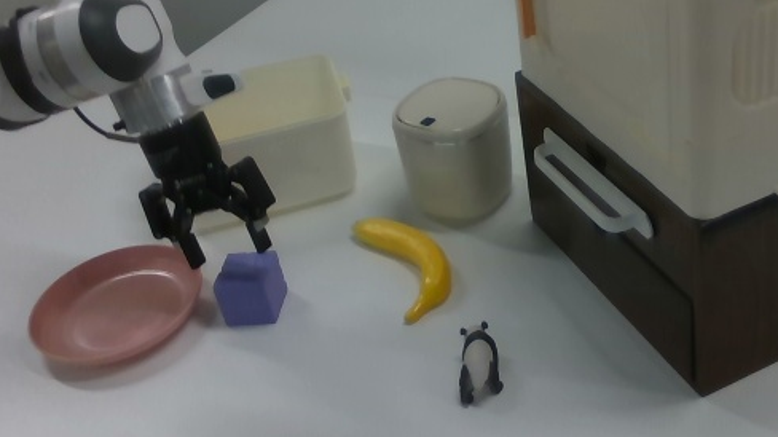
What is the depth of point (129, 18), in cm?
91.9
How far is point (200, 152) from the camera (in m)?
1.02
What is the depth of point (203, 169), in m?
1.04
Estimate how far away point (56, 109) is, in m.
0.93
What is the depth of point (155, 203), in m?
1.07
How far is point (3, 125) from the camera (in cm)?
93.2
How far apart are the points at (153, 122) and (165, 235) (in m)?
0.15
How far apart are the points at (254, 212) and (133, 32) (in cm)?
23.4
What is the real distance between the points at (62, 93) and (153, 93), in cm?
10.1
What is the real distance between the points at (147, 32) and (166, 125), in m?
0.11
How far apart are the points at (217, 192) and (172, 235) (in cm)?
8.7
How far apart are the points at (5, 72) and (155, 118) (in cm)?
15.0
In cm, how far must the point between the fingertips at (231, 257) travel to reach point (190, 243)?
5.2
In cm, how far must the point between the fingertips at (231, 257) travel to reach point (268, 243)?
5.5
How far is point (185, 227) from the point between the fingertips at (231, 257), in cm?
6.5
